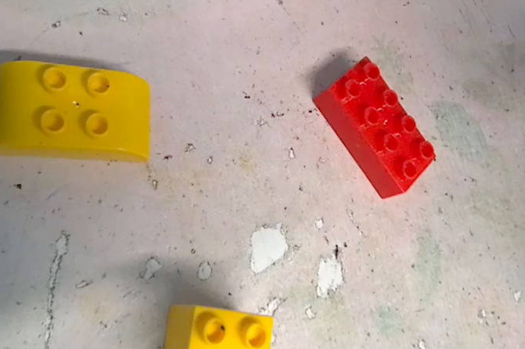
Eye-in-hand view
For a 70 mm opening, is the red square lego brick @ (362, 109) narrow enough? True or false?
true
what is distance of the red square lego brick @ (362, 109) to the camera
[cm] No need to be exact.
27 cm
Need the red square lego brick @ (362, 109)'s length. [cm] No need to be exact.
6 cm
